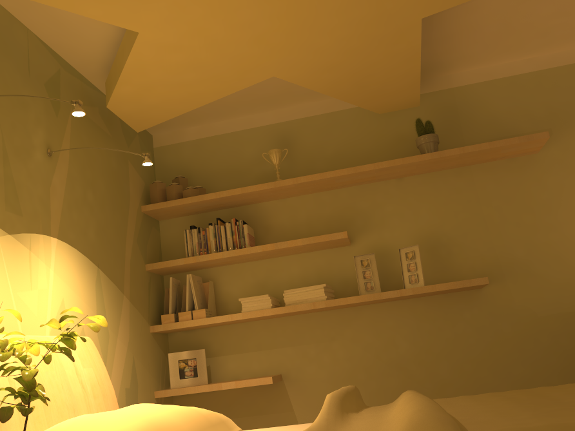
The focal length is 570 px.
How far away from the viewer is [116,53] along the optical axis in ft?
10.2

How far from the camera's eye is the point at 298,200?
12.9 ft

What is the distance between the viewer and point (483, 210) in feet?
12.2

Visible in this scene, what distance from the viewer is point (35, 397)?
158 cm

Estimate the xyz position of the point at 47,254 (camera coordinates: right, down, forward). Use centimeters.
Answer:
(-111, 18, 263)

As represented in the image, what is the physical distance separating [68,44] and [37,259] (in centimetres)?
118

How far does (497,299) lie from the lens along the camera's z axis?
358 cm

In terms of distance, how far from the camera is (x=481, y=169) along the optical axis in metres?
3.77

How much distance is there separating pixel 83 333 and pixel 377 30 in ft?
6.84

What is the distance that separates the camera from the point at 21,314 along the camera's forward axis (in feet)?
7.77

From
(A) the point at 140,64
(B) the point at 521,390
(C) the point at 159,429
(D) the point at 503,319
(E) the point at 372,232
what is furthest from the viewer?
(E) the point at 372,232

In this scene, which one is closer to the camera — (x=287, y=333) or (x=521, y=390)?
(x=521, y=390)

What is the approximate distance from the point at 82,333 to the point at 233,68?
1545 mm

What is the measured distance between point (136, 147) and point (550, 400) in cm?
296

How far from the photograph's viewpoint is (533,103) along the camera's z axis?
380 cm

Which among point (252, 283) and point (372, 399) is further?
point (252, 283)

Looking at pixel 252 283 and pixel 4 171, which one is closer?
pixel 4 171

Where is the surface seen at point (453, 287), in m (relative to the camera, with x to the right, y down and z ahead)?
(0.96, 0.42, 3.35)

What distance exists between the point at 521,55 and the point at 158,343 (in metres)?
3.05

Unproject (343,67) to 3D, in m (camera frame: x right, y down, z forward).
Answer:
(0.30, -0.81, 3.12)

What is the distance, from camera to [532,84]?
151 inches

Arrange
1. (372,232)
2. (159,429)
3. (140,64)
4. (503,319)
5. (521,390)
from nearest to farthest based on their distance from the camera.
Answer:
(159,429), (521,390), (140,64), (503,319), (372,232)

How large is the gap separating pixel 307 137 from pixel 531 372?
6.78ft
